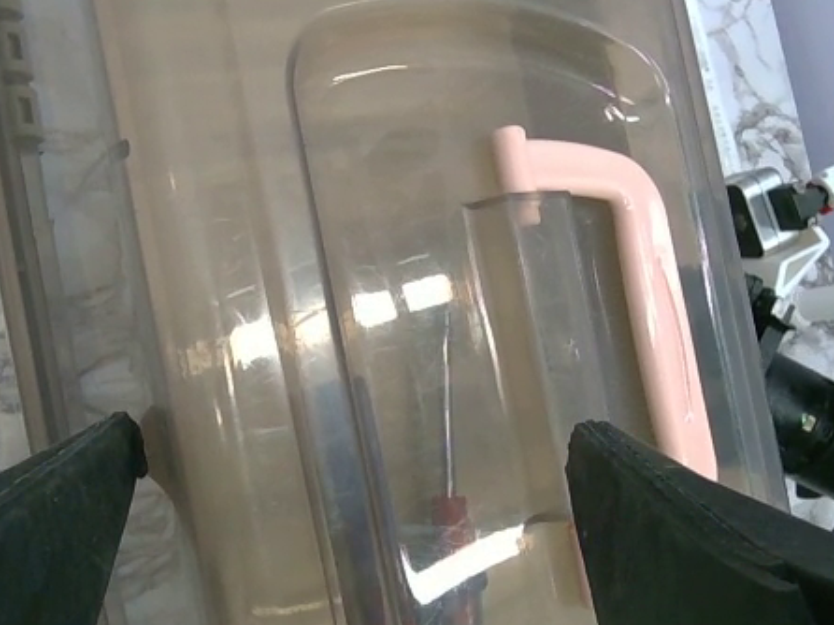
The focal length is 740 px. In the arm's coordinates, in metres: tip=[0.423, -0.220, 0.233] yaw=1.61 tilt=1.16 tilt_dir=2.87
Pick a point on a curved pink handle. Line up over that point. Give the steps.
Curved pink handle: at (535, 165)
Going straight down, the gripper lands at: (345, 441)
Offset right in the picture ~ 0.050 m
Offset up in the picture ~ 0.070 m
Picture right, in the arm's axes = (cos(yaw), sin(yaw)) = (cos(1.61), sin(1.61)) = (-0.039, 0.999)
Picture up, in the arm's axes = (-sin(yaw), cos(yaw)) = (-0.999, -0.039)
Move = offset right * picture right + offset up * picture up = 0.050 * (-0.039, 0.999) + 0.070 * (-0.999, -0.039) = (-0.072, 0.047) m
New position = tip + move = (0.423, -0.220) + (-0.072, 0.047) = (0.351, -0.173) m
Length of the move = sqrt((-0.072)**2 + 0.047**2) = 0.086 m
Lined up before the move (within 0.02 m)? 0.086 >= 0.02, so no
